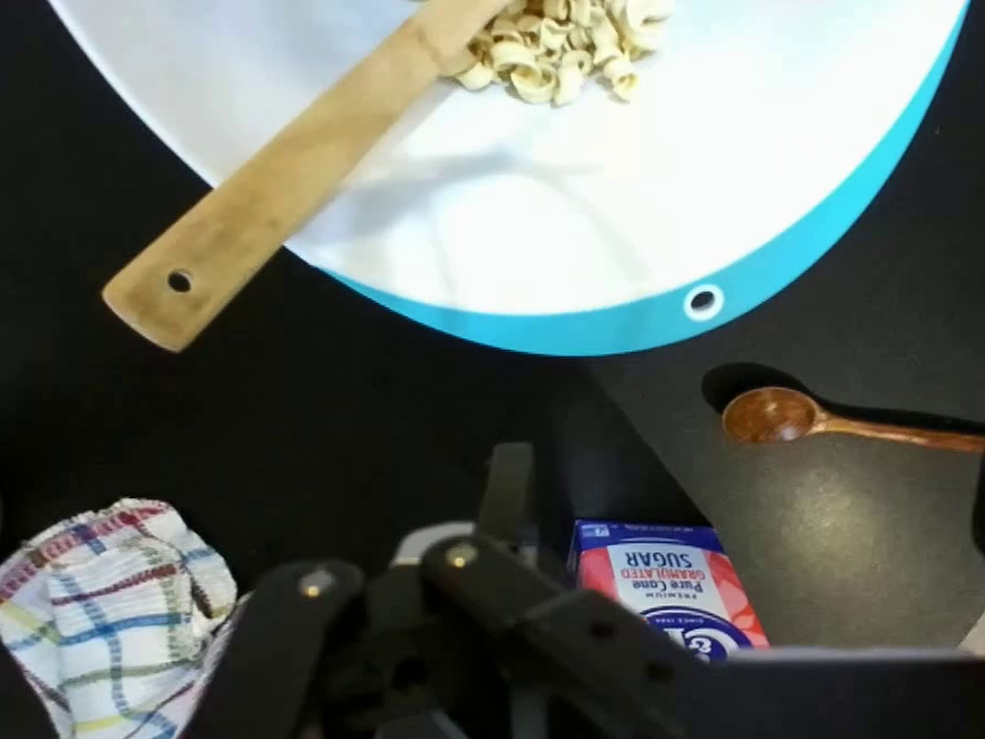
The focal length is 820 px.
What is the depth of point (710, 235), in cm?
30.1
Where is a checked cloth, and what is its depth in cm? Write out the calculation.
Location: (110, 597)
Endpoints: (35, 691), (230, 575)
Apparent span = √((230 − 35)² + (691 − 575)²) = 227 px
True span ≈ 14.2 cm
Depth = focal length × true span ÷ apparent span = 820 × 14.2 ÷ 227 = 51.3 cm
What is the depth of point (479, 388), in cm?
47.8
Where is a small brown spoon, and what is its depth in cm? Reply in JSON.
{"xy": [774, 414], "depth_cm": 49.6}
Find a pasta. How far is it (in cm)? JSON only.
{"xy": [552, 42], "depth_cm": 36.5}
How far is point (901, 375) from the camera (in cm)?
51.6
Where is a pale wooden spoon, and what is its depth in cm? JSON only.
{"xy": [171, 291], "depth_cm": 23.4}
